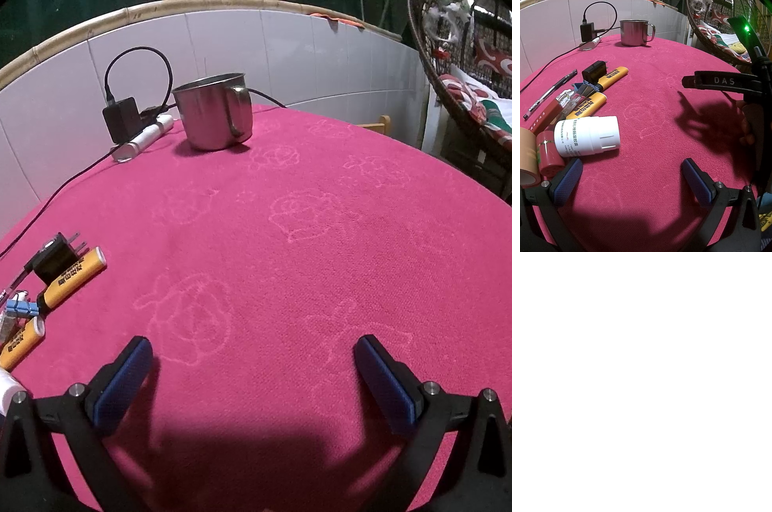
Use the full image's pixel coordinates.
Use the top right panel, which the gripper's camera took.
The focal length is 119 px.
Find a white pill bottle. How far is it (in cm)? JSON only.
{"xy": [587, 135], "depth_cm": 9.4}
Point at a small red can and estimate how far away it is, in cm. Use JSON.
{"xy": [548, 153], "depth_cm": 8.8}
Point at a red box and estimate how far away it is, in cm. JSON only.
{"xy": [545, 116], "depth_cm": 11.1}
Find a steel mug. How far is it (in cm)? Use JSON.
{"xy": [634, 33], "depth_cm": 27.6}
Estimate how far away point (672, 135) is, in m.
0.131
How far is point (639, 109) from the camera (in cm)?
15.4
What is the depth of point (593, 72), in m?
0.172
